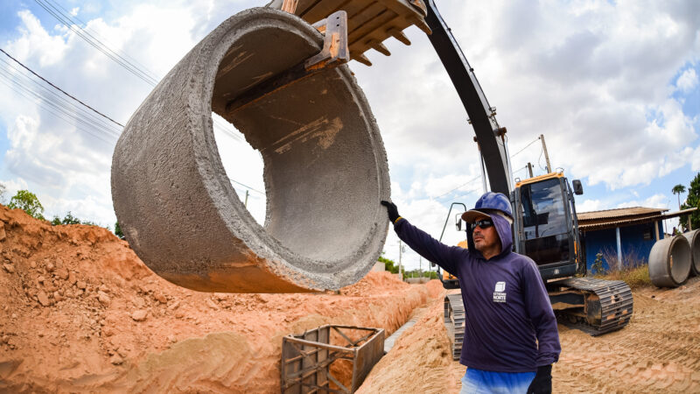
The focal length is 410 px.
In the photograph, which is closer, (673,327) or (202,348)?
(673,327)

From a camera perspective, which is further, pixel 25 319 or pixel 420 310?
pixel 420 310

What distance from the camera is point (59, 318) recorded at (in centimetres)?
750

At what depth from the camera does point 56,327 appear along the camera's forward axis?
7.34 meters

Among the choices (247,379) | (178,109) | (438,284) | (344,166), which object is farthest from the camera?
(438,284)

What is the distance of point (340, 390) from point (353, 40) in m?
9.45

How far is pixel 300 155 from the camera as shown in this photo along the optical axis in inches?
130

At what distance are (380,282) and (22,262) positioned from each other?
18.4m

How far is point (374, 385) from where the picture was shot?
308 inches

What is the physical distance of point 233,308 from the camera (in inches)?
455

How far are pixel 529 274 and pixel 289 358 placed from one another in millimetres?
9104

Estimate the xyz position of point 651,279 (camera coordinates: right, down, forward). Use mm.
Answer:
(8567, 2350, 11773)

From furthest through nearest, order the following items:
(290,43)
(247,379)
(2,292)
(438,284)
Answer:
(438,284), (247,379), (2,292), (290,43)

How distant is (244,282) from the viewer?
6.19 feet

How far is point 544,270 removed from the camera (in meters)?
6.73

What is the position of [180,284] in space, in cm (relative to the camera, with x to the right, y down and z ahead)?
(-90, 47, 219)

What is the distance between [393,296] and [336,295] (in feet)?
11.3

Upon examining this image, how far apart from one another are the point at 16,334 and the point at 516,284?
26.2 feet

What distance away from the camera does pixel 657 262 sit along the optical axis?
11.2 meters

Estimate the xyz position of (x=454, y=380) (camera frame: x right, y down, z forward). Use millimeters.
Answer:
(1324, 2321, 5246)

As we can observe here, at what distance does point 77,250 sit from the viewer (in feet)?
29.4

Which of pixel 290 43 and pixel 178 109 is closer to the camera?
pixel 178 109

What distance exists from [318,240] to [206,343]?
7.81m
